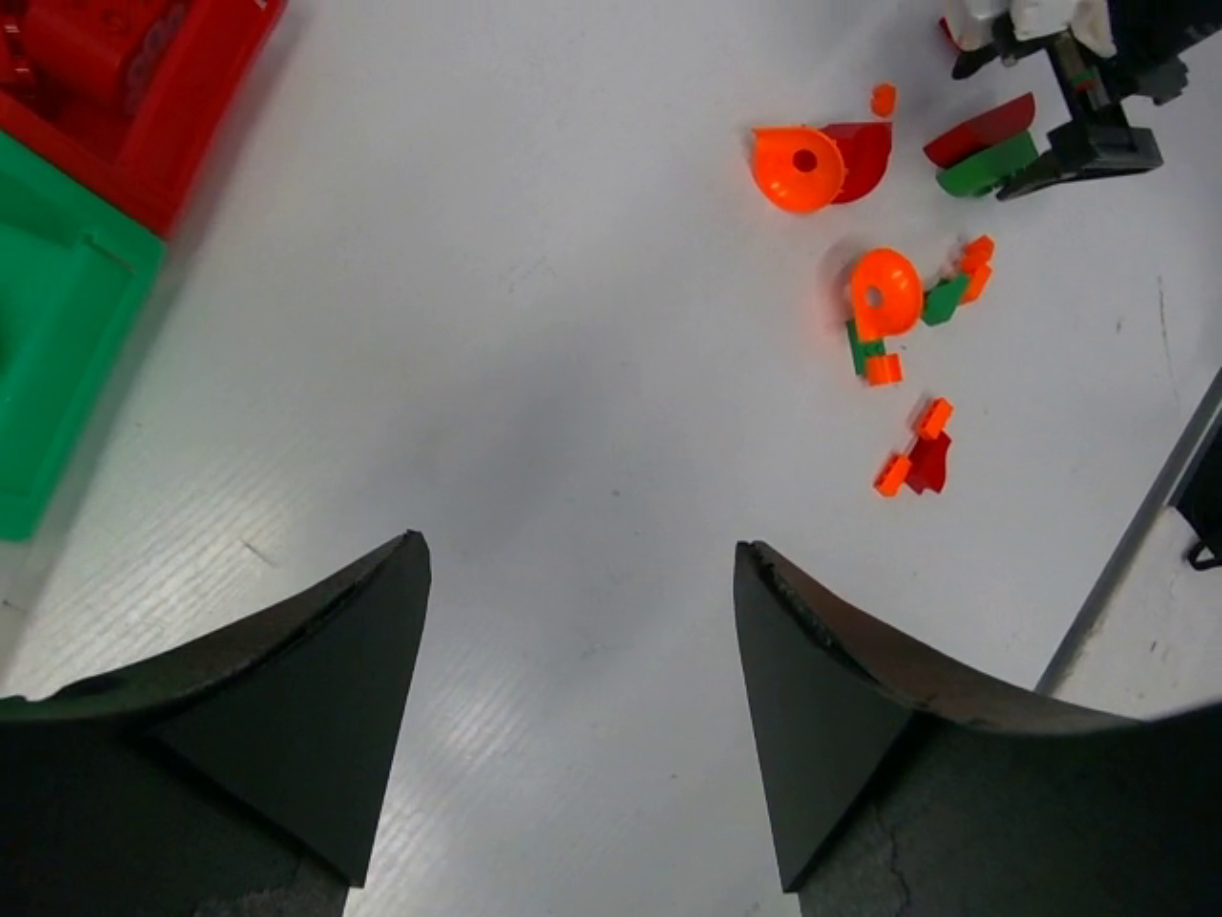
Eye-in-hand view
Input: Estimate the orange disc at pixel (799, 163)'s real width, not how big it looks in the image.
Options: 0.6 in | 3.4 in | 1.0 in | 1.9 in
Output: 1.9 in
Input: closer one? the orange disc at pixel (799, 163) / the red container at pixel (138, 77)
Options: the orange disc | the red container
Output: the red container
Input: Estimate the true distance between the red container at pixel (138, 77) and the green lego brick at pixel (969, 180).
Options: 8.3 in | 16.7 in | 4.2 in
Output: 16.7 in
